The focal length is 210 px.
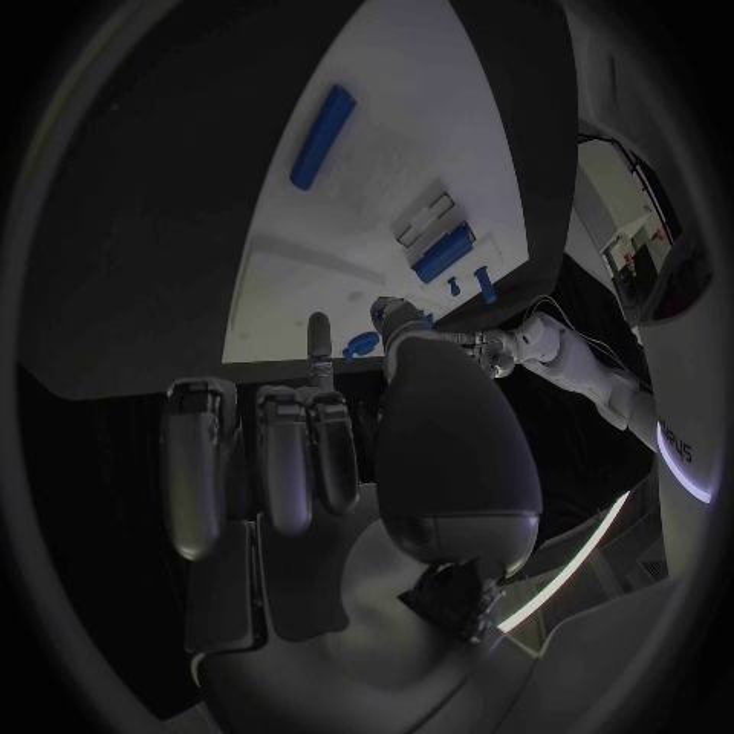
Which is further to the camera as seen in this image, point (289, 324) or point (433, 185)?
point (289, 324)

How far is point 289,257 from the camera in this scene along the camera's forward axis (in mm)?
149

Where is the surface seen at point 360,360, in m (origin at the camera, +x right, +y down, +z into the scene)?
(-0.005, -0.014, 0.525)

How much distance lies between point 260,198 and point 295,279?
0.223 feet

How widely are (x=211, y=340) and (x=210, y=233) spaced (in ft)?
0.497

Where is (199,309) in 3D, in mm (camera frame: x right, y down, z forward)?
(-174, -49, 176)

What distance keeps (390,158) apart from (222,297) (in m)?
0.184

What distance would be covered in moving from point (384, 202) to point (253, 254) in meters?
0.106

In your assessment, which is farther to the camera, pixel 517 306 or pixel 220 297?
pixel 517 306

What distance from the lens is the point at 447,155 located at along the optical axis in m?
0.113

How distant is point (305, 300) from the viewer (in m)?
0.203

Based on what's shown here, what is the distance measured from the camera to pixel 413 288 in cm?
27.5

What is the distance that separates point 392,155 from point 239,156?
97mm

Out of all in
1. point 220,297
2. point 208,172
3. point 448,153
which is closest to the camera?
point 208,172

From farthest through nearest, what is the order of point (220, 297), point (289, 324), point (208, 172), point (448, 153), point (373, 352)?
1. point (373, 352)
2. point (289, 324)
3. point (220, 297)
4. point (448, 153)
5. point (208, 172)

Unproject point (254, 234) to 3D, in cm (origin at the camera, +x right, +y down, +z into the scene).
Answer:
(-8.1, -8.0, 13.0)

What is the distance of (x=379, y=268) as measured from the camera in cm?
21.9

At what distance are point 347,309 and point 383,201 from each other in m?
0.123

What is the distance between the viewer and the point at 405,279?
251 millimetres

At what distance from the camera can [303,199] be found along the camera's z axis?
0.122m

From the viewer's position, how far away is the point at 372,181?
12.5 centimetres

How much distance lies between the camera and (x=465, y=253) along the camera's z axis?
0.559ft

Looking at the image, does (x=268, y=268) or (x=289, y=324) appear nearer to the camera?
(x=268, y=268)
